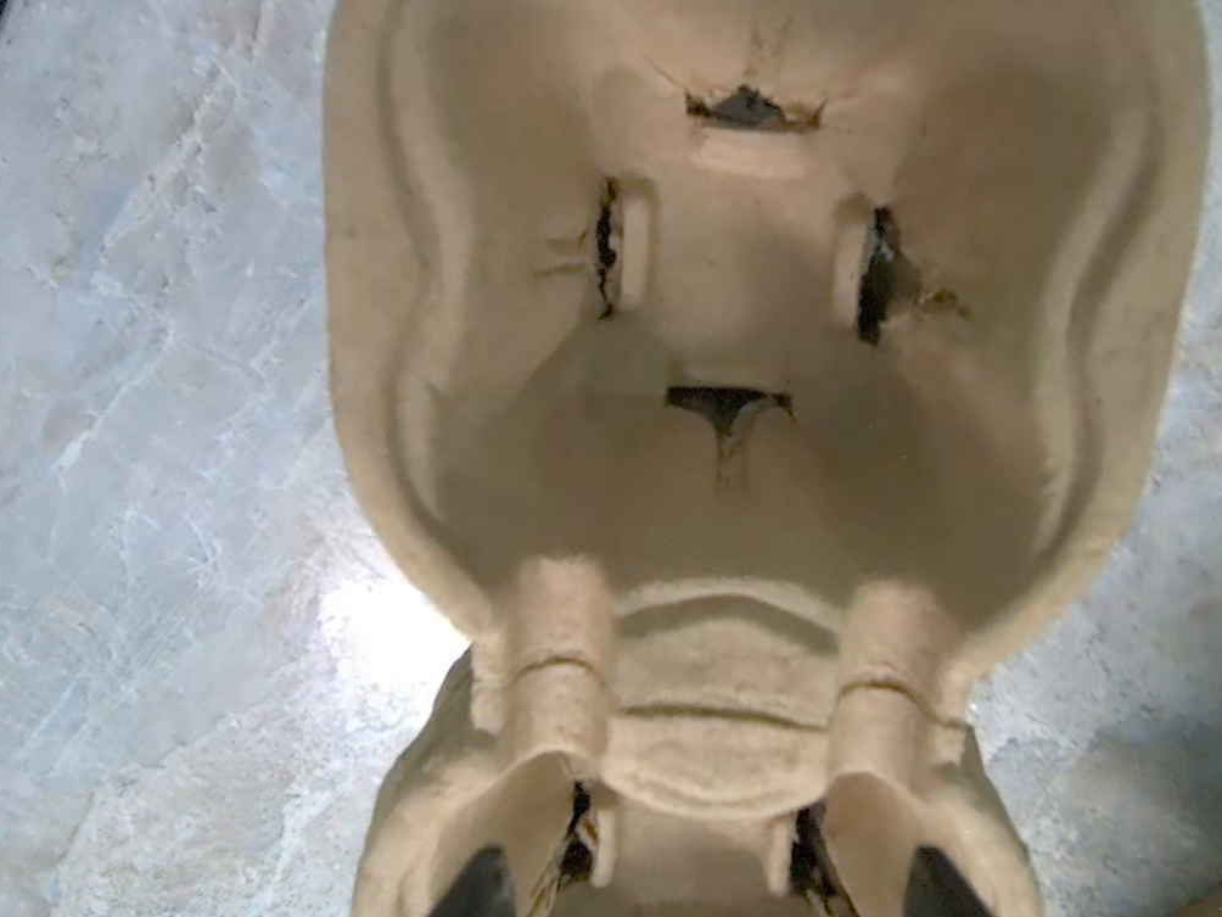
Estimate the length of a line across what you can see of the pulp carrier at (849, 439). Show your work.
True size: about 10.5 cm
Endpoints: (338, 439), (1154, 439)
Size in the image = 1154 - 338 = 816 px
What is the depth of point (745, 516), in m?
0.121
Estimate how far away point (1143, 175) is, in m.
0.099
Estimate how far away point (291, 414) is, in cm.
18.4
